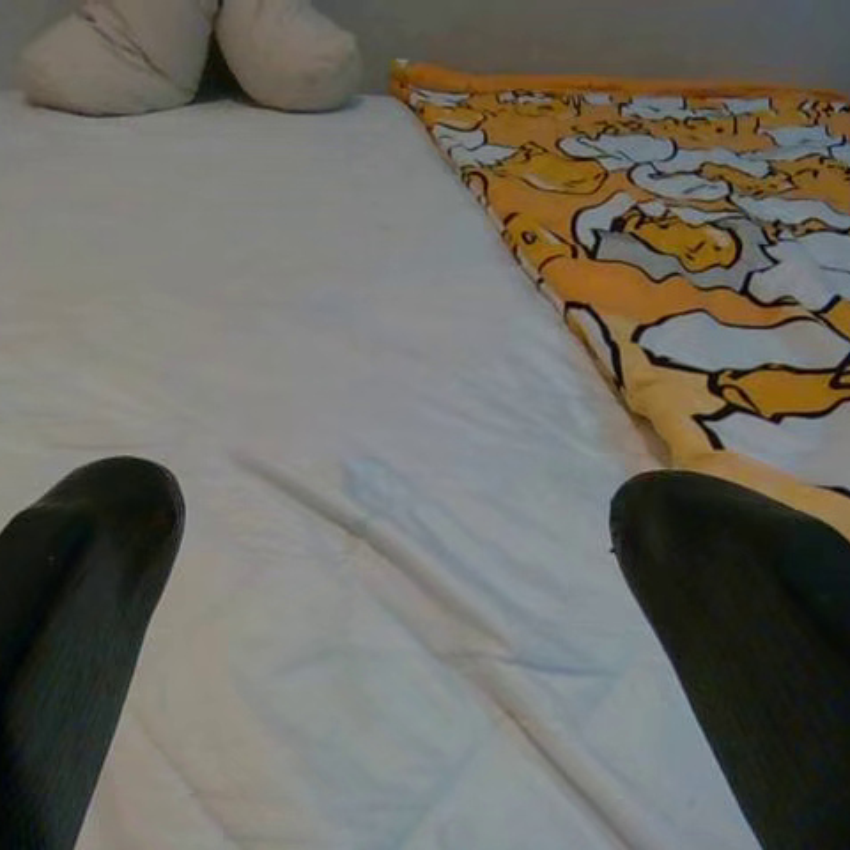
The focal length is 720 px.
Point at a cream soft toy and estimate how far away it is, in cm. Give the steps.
Pixel: (123, 57)
Opposite edges: (22, 57), (358, 57)
Size in pixels = 358 - 22 = 336 px
True size ≈ 43.1 cm
Distance from the camera = focal length * true size / size in pixels = 720 * 43.1 / 336 = 92.4 cm
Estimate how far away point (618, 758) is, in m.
0.258
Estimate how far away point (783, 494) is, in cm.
32.2
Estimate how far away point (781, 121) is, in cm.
96.8
